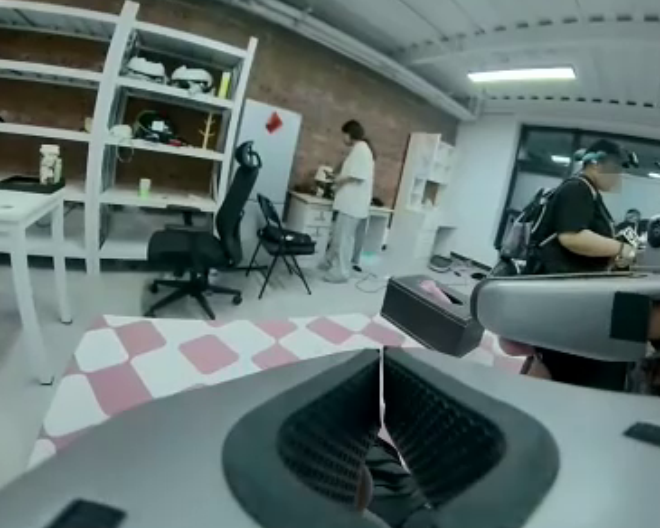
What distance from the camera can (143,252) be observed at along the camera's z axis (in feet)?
7.104

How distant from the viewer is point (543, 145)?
11.070 ft

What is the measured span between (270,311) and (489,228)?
150.77 inches

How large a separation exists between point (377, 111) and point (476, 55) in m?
1.552

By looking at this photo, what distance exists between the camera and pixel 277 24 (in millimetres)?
2350

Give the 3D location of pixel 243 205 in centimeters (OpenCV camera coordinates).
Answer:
(-56.8, -36.6, 174.7)

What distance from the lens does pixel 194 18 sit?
1984mm

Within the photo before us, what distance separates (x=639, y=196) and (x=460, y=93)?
11.280ft

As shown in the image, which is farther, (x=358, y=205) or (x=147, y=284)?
(x=358, y=205)

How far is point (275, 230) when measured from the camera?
7.571 ft

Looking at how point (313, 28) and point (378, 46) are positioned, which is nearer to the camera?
point (313, 28)

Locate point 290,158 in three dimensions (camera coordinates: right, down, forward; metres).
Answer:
(-0.395, -0.973, 2.447)

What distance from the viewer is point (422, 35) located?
2.416 meters

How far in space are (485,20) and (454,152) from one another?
2.556 m

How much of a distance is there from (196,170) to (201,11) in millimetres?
1639

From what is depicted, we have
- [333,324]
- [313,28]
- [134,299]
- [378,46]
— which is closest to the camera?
[333,324]

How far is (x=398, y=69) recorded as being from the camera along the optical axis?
2819 millimetres

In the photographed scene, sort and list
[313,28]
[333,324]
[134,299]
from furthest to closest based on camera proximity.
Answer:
[313,28], [134,299], [333,324]

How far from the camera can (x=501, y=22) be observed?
167.8cm

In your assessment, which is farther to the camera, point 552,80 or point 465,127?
point 465,127

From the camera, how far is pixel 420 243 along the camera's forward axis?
154.15 inches

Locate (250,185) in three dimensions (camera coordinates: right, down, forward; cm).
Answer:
(-52.3, -49.2, 171.8)

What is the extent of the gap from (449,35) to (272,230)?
2.926 meters
